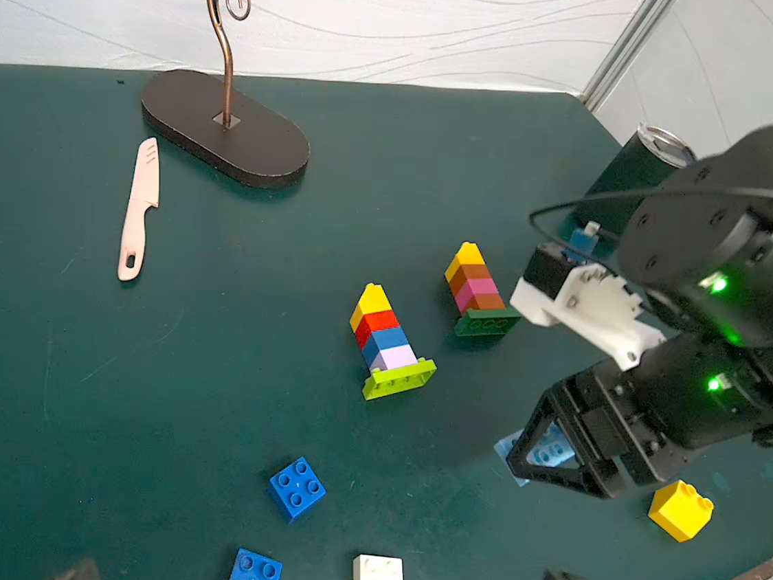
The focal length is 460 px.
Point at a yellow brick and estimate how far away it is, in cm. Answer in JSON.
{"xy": [682, 512], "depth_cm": 39.9}
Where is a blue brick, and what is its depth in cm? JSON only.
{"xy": [256, 572], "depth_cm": 31.3}
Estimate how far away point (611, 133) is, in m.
0.85
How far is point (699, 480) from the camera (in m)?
0.45
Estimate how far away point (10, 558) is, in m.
0.30
